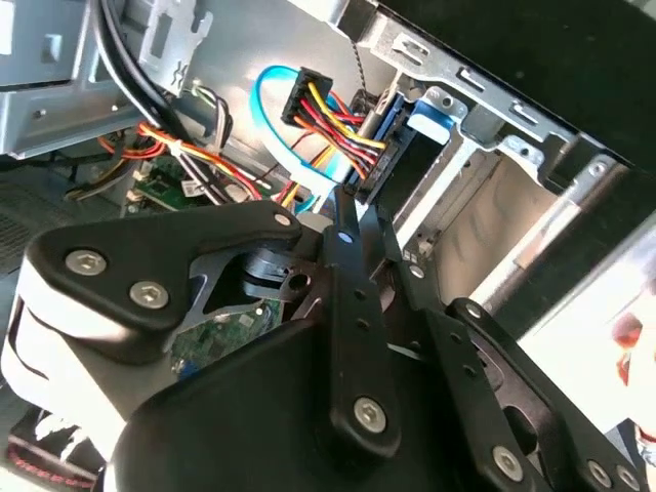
Input: what depth is the surface at 378,216 at
Options: 10.7 cm | 15.3 cm | 31.3 cm | 21.9 cm
Output: 15.3 cm
Input: Camera distance of the surface at 370,412?
Options: 2.8 cm | 4.3 cm | 9.9 cm | 6.5 cm
Output: 6.5 cm
Input: i need the depth for the surface at 193,352
Options: 42.7 cm | 29.6 cm
Output: 42.7 cm
Input: depth from camera for the surface at 361,324
Options: 15.9 cm | 4.6 cm | 2.5 cm | 8.6 cm
Output: 8.6 cm
Input: Find the depth of the surface at 385,383.
Options: 7.2 cm | 70.8 cm | 33.0 cm | 15.4 cm
Output: 7.2 cm
Input: More than 3.7 cm between the camera and the surface at 305,328?
Options: No | Yes
Output: Yes
Input: Where along the depth axis is the surface at 370,75, counting from the camera?
Options: 14.9 cm | 58.4 cm | 29.5 cm
Output: 29.5 cm
Input: How far is the surface at 370,412 to the surface at 385,383?
Output: 0.8 cm
